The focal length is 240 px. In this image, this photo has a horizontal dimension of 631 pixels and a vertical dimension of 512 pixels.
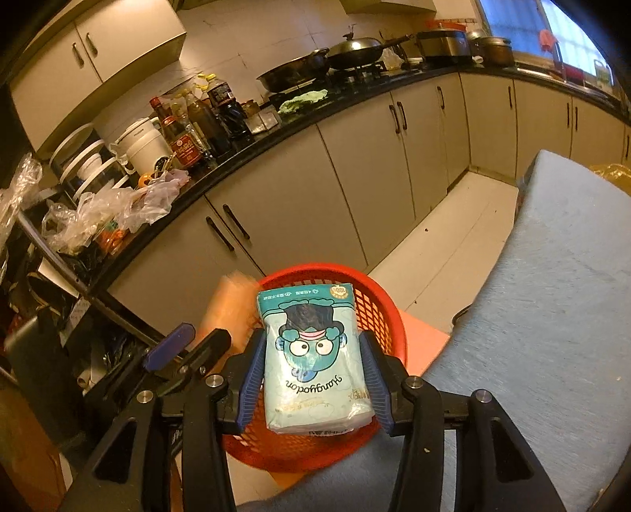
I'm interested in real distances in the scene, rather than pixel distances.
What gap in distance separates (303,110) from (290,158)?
7.13 inches

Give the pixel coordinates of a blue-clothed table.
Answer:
[552,315]

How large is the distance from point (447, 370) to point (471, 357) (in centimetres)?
2.2

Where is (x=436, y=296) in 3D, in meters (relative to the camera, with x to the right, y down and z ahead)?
(0.544, 0.108, 0.940)

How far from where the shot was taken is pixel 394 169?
3.000 feet

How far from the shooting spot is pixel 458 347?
151mm

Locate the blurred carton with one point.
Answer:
(233, 307)

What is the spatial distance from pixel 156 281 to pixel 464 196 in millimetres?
1606

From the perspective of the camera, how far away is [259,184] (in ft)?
2.085

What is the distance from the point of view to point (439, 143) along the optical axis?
3.325ft

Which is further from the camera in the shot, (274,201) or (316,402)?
(274,201)

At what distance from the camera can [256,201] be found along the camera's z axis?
0.655 meters

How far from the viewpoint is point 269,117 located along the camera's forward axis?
1.966 ft

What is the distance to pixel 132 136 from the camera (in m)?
0.526

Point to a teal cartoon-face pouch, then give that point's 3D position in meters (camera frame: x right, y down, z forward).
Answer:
(316, 362), at (0.002, 0.037, 0.094)

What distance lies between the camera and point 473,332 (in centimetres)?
15.2

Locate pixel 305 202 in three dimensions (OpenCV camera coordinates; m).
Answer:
(-0.018, -0.221, 0.748)

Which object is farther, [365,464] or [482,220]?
[482,220]

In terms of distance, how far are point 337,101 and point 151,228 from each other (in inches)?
26.07
